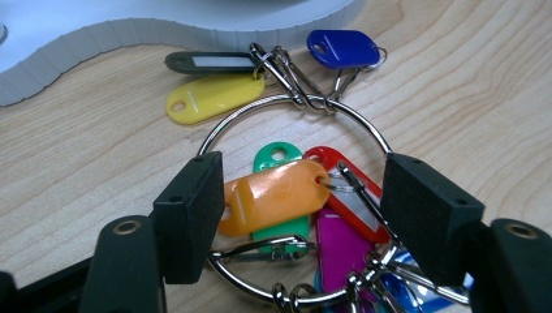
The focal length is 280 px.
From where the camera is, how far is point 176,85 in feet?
0.45

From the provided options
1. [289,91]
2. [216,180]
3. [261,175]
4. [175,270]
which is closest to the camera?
[175,270]

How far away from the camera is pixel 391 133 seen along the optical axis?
13.2 centimetres

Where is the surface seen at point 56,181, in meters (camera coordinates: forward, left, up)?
(0.114, 0.089, -0.010)

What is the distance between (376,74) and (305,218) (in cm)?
8.7

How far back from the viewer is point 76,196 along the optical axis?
11.2cm

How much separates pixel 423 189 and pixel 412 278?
0.111ft

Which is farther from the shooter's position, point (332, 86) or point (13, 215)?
point (332, 86)

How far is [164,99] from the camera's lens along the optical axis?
0.13m

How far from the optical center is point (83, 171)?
11.6 centimetres

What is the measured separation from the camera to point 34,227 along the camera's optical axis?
0.348 ft

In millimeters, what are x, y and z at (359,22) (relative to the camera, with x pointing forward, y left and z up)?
(163, -48, 78)

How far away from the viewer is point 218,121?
0.13m

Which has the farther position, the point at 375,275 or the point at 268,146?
the point at 268,146

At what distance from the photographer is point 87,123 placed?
12.6 centimetres

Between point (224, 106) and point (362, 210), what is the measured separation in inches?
2.96

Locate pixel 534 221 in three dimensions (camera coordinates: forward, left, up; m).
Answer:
(0.118, -0.109, -0.027)

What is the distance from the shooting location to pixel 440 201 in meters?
0.07

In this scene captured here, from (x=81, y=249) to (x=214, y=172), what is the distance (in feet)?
0.21

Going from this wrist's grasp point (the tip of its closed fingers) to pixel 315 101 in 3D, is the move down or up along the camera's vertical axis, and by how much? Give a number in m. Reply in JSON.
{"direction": "up", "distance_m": 0.034}

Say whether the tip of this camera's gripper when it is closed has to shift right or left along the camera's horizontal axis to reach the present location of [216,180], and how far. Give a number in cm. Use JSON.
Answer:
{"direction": "left", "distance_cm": 2.8}

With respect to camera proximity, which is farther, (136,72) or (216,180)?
(136,72)

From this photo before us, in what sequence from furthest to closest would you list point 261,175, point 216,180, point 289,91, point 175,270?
point 289,91, point 261,175, point 216,180, point 175,270

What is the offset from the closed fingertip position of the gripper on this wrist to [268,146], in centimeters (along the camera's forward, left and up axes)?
(0.9, 1.3, 1.2)

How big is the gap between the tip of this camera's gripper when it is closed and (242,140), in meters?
0.03

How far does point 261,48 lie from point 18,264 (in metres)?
0.13

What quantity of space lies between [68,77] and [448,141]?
184 millimetres
